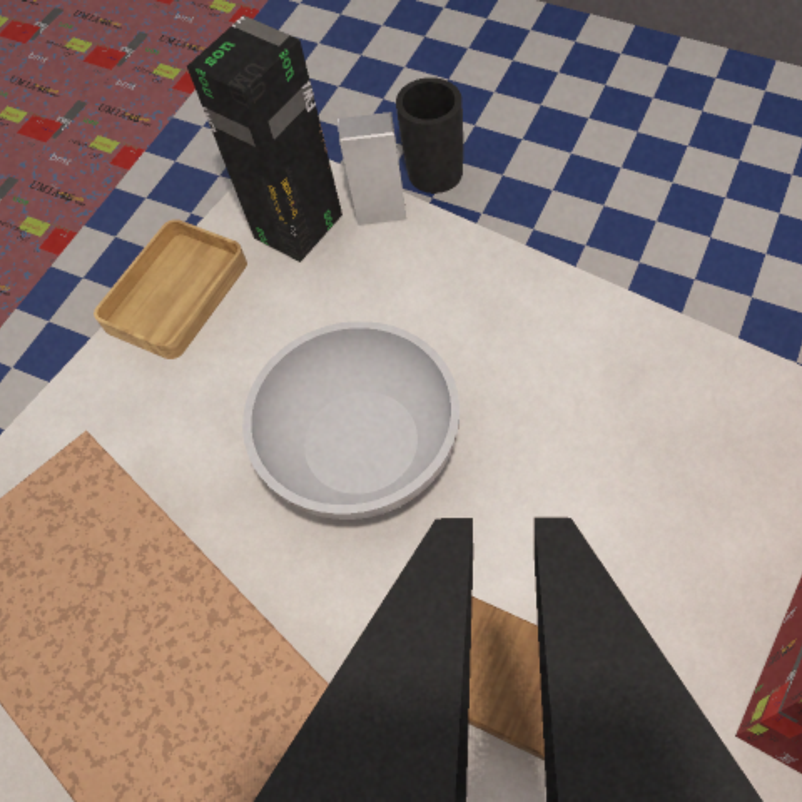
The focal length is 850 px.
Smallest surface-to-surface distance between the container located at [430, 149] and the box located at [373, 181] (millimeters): 9
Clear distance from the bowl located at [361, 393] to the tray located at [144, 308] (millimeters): 62
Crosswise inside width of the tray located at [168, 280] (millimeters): 45
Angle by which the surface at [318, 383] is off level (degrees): 47
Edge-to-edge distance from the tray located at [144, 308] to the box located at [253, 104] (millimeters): 12
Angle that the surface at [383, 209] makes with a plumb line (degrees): 0
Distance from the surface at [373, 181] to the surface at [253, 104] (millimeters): 87
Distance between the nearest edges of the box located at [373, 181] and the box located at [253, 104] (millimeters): 8
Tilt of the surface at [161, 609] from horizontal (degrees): 0
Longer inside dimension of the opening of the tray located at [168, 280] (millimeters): 68
